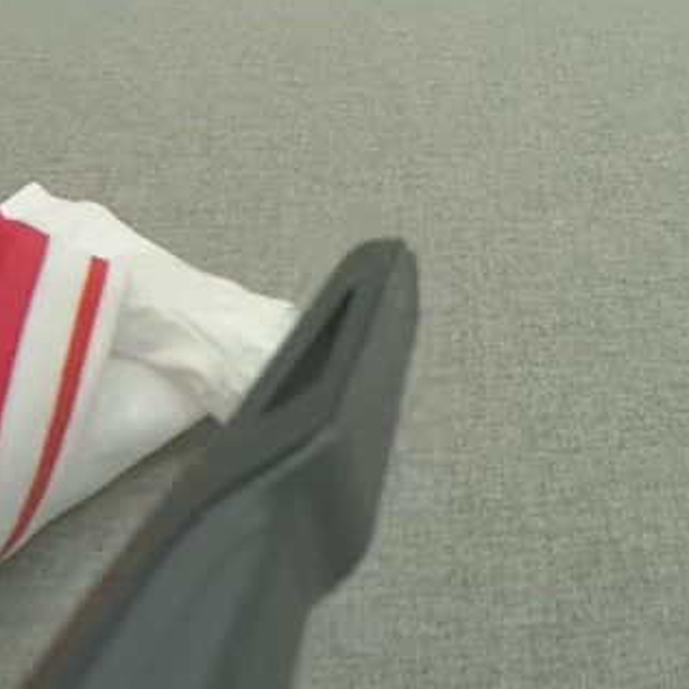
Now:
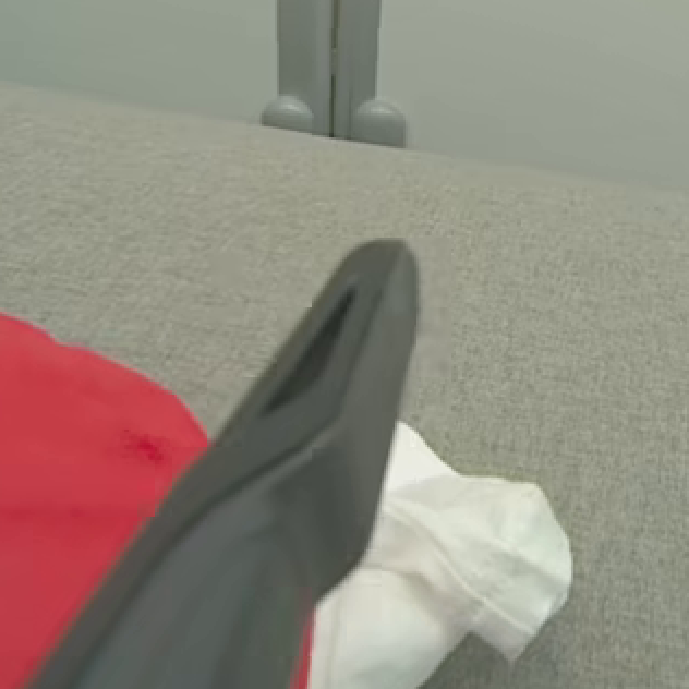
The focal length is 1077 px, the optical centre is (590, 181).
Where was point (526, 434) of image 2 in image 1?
[217, 198]
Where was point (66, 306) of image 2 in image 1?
out of view
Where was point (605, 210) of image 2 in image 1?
[311, 3]
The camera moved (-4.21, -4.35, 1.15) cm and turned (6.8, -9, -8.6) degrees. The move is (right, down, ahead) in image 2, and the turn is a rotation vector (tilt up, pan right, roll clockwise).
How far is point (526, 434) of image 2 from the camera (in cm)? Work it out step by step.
In image 1: (217, 198)
Lens distortion: small
Without the rotation = (217, 198) rotated by (-6.8, 9, 8.6) degrees = (388, 281)
Disparity in y = 281 - 434 = -153 px
Pixels from centre = 281 - 181 = 100 px
Depth = (focal length · move down - pixels from centre · move ahead) / disparity = (1077 · (-4.35) - 100 · 1.15) / (-153) = (-4684.95 - 115) / (-153) = -4799.95 / (-153) = 31.4 cm
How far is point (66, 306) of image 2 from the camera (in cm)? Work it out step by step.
In image 1: out of view, so can't triangulate
Depth ≈ 32.7 cm
